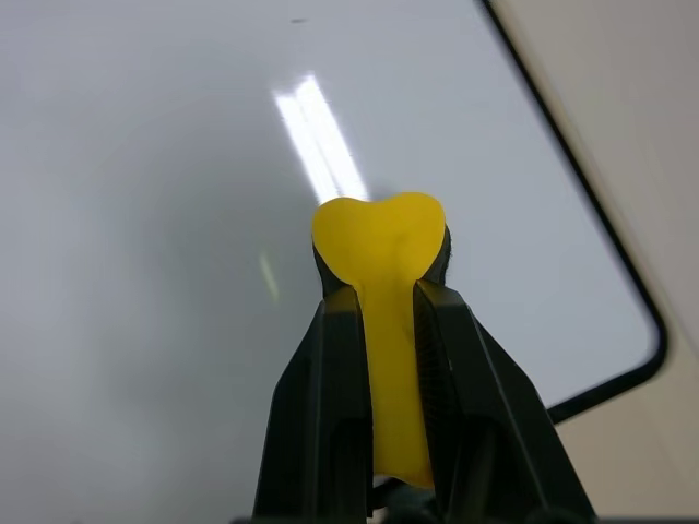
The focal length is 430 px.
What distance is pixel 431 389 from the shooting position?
0.245 ft

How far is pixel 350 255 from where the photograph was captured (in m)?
0.10

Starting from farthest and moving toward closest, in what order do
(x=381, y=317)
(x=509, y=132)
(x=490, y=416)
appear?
(x=509, y=132), (x=381, y=317), (x=490, y=416)

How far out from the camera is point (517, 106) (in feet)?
0.42

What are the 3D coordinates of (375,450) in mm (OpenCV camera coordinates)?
(6, 35, 80)

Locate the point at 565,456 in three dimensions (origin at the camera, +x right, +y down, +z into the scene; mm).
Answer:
(31, 27, 59)

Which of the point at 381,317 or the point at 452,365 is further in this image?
the point at 381,317

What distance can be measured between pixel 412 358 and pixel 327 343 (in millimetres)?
24

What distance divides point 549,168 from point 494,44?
4.2 centimetres

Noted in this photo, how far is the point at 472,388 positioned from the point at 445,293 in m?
0.03

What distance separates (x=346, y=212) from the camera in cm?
10.7

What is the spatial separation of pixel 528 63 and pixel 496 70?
1.0 centimetres

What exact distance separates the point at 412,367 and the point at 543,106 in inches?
3.70

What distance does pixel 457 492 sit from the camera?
0.07m

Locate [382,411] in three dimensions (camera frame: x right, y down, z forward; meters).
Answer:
(0.007, 0.029, 0.082)

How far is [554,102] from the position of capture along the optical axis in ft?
0.43

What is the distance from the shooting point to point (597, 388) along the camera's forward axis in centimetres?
11.5

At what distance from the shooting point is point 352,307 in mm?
79

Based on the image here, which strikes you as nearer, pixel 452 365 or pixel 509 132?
pixel 452 365

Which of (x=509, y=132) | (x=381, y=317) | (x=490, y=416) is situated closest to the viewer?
(x=490, y=416)

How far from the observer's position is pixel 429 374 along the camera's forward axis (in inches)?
2.98

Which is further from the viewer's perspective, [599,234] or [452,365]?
[599,234]
